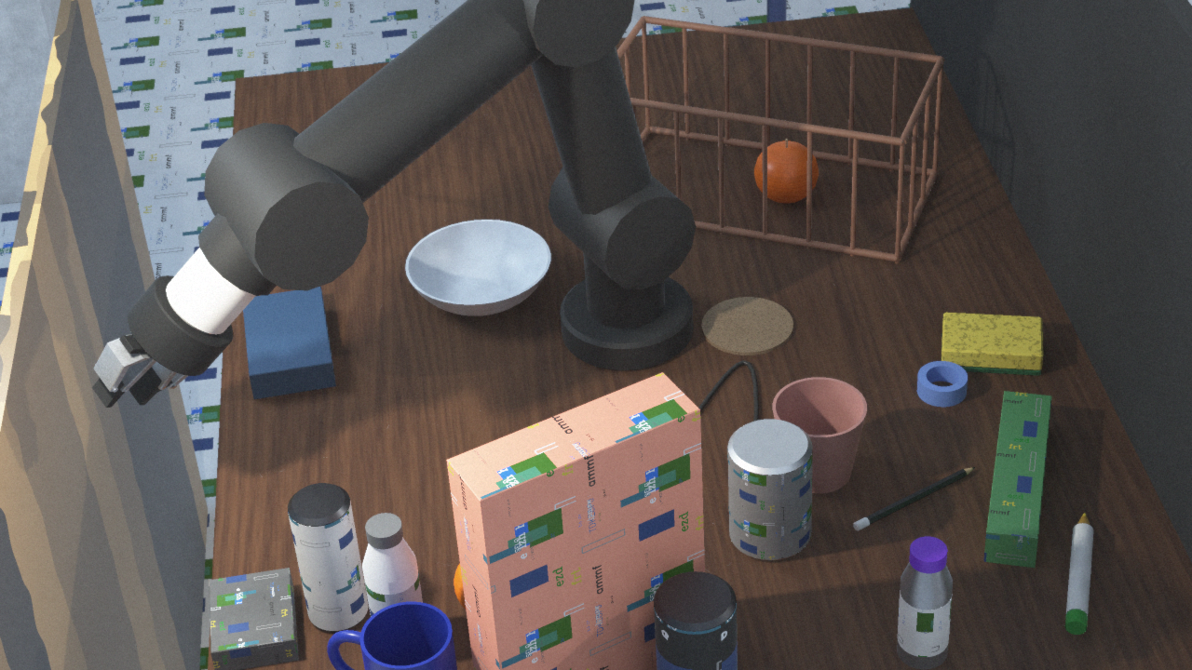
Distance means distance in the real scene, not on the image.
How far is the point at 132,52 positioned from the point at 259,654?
2.58m

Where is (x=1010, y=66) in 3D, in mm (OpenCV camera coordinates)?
(445, -288, 2188)

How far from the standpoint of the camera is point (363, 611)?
5.859 ft

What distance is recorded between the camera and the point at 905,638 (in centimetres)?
170.1

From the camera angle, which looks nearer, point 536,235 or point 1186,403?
point 1186,403

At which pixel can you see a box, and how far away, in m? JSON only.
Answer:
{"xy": [579, 530], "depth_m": 1.586}

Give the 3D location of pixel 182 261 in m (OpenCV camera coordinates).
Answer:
(-0.711, -0.127, 3.504)

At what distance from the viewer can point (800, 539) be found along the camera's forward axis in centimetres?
181.7

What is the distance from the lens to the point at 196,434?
3133 millimetres

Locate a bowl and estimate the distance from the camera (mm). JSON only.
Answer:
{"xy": [478, 266], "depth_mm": 2198}

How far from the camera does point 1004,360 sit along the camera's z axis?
200.5 centimetres

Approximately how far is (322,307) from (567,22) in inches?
18.99

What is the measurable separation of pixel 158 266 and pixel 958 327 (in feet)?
6.03

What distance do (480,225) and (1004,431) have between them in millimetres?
627

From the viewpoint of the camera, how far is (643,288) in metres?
2.00

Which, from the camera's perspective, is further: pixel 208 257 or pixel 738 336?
pixel 738 336

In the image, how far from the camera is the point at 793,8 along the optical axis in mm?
4092

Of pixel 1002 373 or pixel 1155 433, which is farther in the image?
pixel 1002 373

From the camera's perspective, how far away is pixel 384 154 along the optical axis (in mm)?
1728
